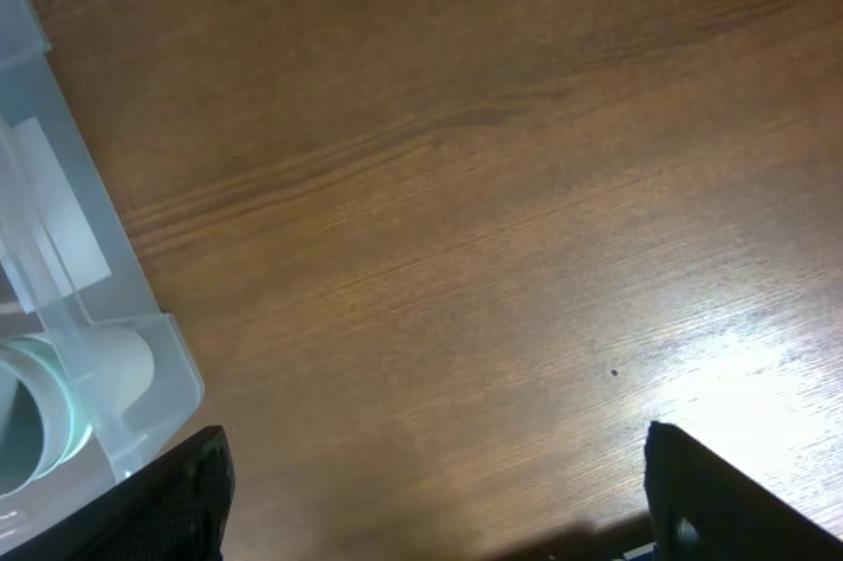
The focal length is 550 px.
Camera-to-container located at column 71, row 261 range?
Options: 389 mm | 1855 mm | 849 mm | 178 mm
389 mm
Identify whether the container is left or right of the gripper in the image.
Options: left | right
left
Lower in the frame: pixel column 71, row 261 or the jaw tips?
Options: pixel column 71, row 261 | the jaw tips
the jaw tips
